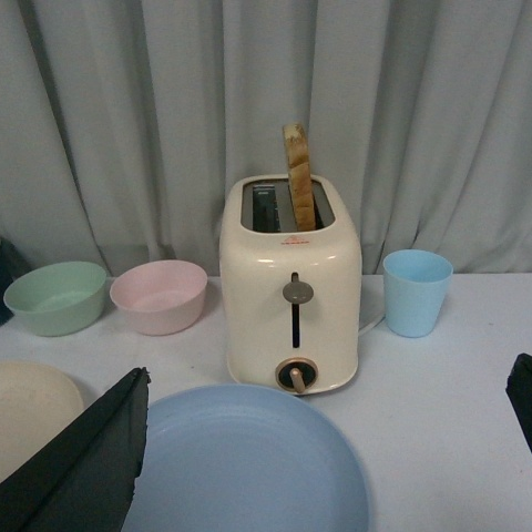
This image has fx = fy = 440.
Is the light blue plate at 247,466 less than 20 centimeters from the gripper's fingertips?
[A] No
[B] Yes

[A] No

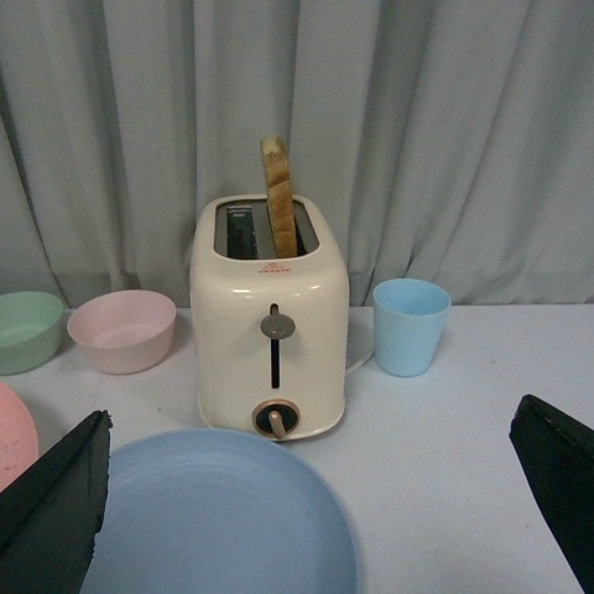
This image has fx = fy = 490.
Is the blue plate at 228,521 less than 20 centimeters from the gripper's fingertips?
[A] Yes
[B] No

[B] No

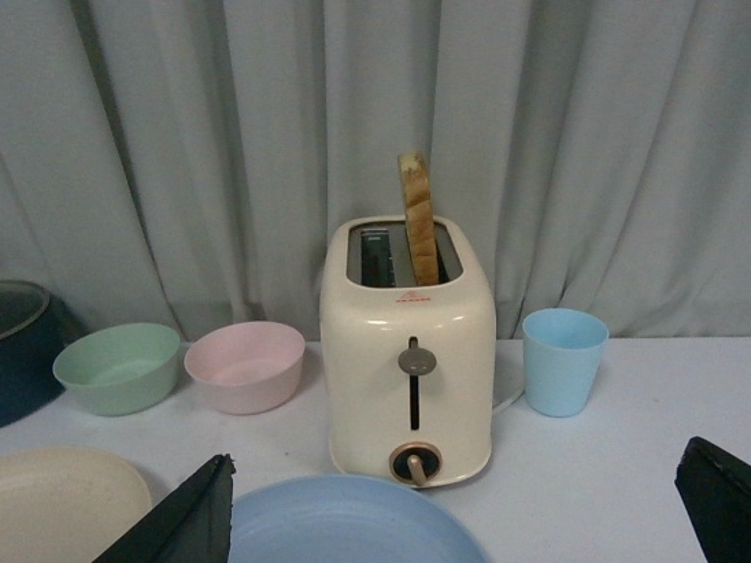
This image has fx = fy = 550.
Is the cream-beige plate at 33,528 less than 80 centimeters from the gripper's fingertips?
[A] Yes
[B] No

[A] Yes

